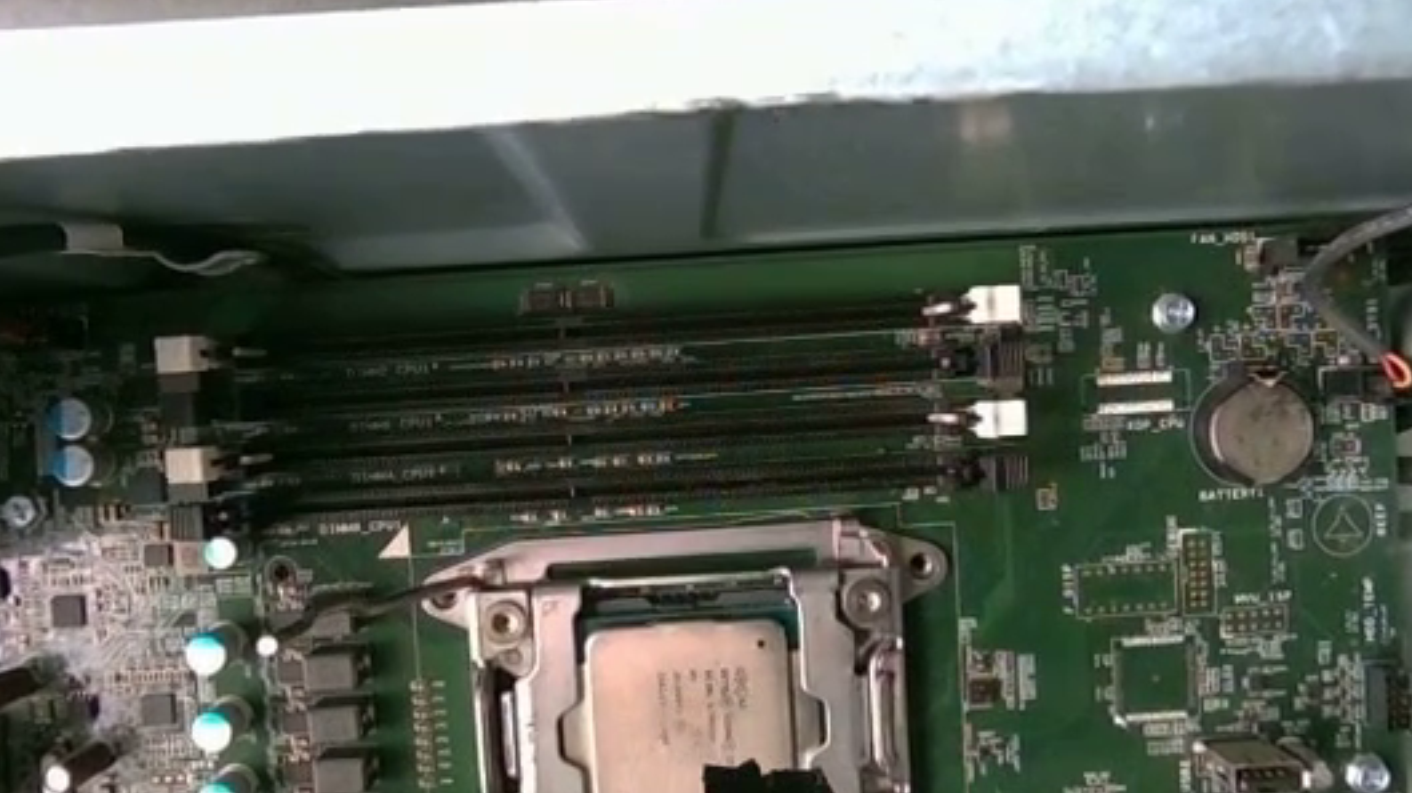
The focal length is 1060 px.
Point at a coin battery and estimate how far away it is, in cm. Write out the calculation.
Pixel: (1253, 433)
Edge pixels: (1211, 387), (1298, 474)
Size in the image = sqrt((1298 - 1211)**2 + (474 - 387)**2) = 123 px
True size ~ 2.3 cm
Distance from the camera = focal length * true size / size in the image = 1060 * 2.3 / 123 = 19.8 cm
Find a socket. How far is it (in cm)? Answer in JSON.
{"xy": [692, 698], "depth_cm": 20.1}
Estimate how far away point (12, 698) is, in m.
0.203
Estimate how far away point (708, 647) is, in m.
0.200
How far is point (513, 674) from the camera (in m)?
0.206
